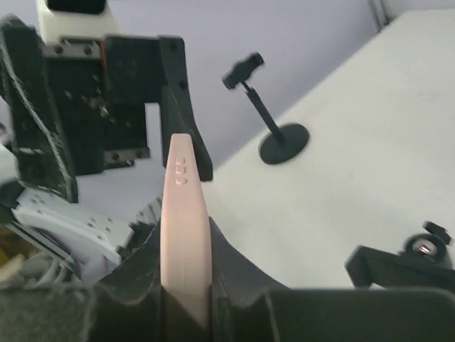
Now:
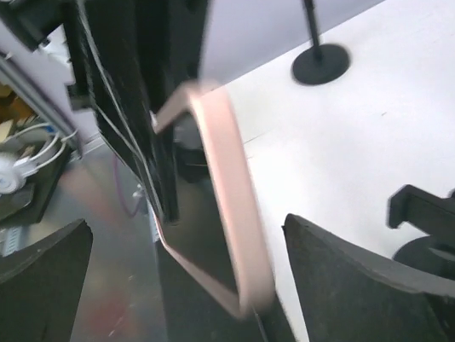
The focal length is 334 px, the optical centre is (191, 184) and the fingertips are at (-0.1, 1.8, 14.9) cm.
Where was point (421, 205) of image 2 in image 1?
[377, 265]
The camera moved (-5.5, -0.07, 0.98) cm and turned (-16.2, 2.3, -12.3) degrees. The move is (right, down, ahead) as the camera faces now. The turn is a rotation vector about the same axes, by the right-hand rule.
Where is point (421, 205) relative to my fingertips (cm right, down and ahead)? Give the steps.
Match in image 1: (377, 265)
Lens distortion: small
Corrected for the turn = (377, 265) rotated by (16.2, -2.3, 12.3) degrees = (342, 203)
Parallax in x = 342 − 421 = -79 px
Pixels from centre = 342 − 191 = 151 px
Depth = (focal length × move right − pixels from centre × move ahead) / parallax = (334 × (-5.5) − 151 × 0.98) / (-79) = (-1837 − 147.98) / (-79) = -1984.98 / (-79) = 25.1 cm
Right of the camera ≈ 17.5 cm
Down from the camera ≈ 1.6 cm
Offset = (right, down, depth) − fingertips = (17.5, 1.6, 25.1) − (-0.1, 1.8, 14.9) = (17.6, -0.2, 10.2) cm
Would the fingertips close on that exact spot? no
